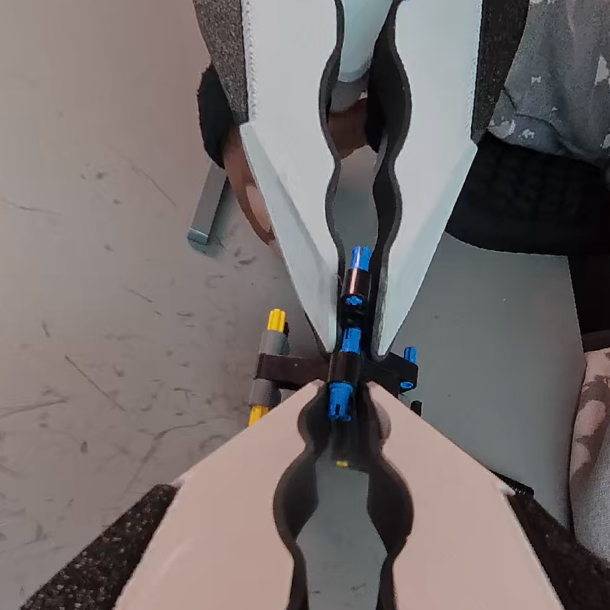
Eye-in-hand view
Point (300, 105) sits 15.6cm from the camera.
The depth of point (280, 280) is 25.2cm.
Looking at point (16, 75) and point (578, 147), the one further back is point (578, 147).
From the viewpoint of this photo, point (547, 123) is 34.5cm away.
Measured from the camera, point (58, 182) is 23.5cm away.
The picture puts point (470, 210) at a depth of 31.2cm.
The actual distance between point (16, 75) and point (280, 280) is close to 13.2cm.
